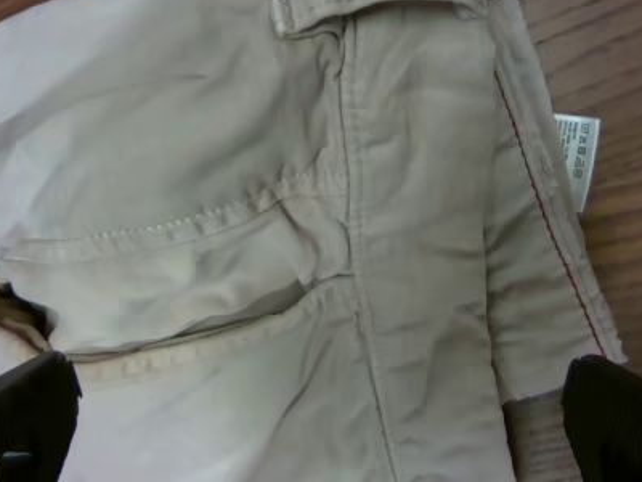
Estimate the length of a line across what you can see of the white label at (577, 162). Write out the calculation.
Physical size ≈ 3.7 cm
Opposite edges: (577, 116), (577, 212)
Apparent size = 212 − 116 = 96 px
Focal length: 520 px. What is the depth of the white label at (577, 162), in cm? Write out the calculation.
Distance from the camera = focal length × physical size / apparent size = 520 × 3.7 / 96 = 20.0 cm
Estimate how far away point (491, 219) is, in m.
0.196
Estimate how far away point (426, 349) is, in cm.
19.5
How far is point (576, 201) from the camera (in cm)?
20.0
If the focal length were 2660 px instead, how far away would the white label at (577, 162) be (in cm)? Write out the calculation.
Distance from the camera = focal length × physical size / apparent size = 2660 × 3.7 / 96 = 102.5 cm
